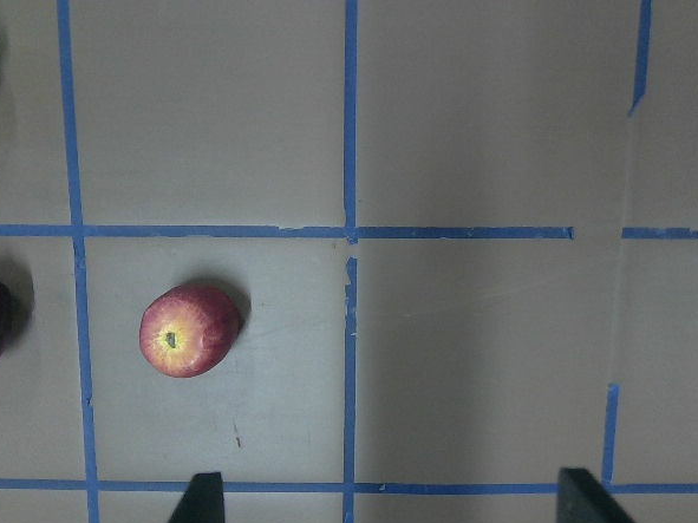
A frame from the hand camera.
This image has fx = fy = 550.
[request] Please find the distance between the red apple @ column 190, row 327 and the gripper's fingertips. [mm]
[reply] 295 millimeters
